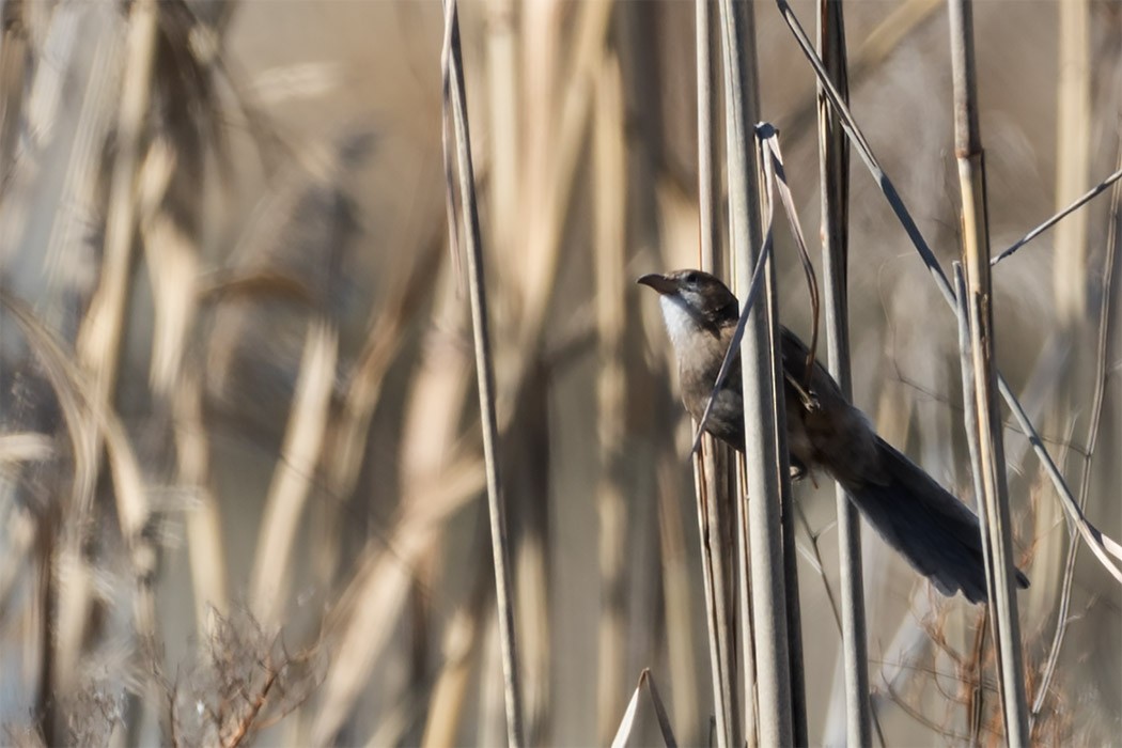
Question: How much does the bird @ <824, 435> measure along its longest side (millimetres)? Answer in a sentence.
Answer: End to end, the bird @ <824, 435> spans about 220 millimetres.

